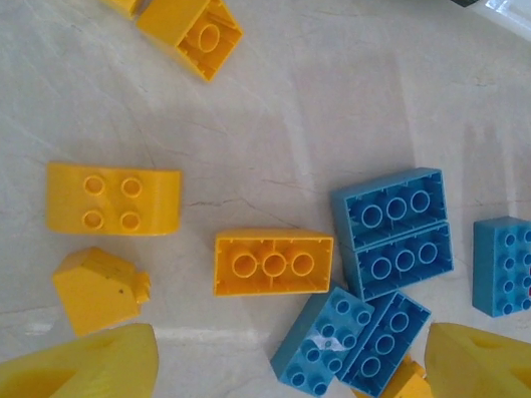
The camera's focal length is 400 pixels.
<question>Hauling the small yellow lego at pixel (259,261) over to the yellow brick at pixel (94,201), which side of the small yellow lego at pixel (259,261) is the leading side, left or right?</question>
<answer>left</answer>
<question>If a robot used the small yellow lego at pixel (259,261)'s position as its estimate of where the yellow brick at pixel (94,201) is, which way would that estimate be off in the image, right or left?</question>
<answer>right</answer>
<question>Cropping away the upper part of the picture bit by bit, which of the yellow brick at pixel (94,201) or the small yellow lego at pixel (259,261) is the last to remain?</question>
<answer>the small yellow lego</answer>
